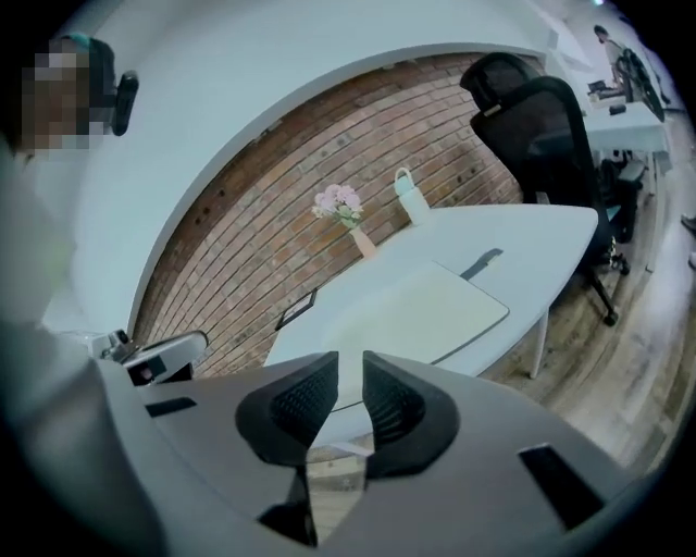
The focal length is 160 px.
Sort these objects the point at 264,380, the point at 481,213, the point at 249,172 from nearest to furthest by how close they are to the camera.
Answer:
the point at 264,380, the point at 481,213, the point at 249,172

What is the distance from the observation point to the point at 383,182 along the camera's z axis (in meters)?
0.621

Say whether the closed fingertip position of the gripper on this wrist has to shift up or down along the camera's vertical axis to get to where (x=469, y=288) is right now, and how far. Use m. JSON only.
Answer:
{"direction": "up", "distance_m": 0.031}

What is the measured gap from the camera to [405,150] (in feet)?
1.916

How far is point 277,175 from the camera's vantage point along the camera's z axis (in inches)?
23.14

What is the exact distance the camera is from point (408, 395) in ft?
0.201

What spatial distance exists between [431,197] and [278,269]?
747 millimetres

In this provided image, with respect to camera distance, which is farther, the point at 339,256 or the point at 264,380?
the point at 339,256

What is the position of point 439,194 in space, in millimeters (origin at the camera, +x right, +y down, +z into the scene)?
(409, -356, 643)

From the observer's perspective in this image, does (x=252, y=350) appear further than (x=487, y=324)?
Yes

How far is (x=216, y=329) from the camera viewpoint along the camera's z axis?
2.540 feet

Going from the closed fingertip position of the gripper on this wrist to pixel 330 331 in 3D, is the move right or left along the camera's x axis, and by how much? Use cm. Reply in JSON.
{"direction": "left", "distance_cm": 3.7}

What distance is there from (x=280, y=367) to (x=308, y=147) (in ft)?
2.476

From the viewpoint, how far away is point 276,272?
70.4cm

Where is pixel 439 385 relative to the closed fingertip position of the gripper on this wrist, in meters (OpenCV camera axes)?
(0.048, -0.003, -0.047)

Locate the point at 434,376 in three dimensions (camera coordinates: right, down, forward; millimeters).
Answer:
(42, 51, 68)

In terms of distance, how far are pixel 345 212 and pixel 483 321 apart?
0.459 m

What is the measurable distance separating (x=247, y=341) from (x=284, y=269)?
50.0cm

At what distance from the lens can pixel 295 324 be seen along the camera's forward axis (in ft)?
1.826

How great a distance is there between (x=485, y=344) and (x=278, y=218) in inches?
28.78

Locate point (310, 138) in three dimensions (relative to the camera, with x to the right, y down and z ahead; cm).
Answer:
(-15.5, -54.9, 55.2)

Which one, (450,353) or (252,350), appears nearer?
(450,353)

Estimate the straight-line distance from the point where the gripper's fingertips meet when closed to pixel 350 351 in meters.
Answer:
0.190

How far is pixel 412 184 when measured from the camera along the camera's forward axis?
20.17 inches

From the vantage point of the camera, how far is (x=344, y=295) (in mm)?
500

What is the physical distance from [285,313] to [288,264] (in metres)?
0.225

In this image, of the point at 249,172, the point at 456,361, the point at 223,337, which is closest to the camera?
the point at 456,361
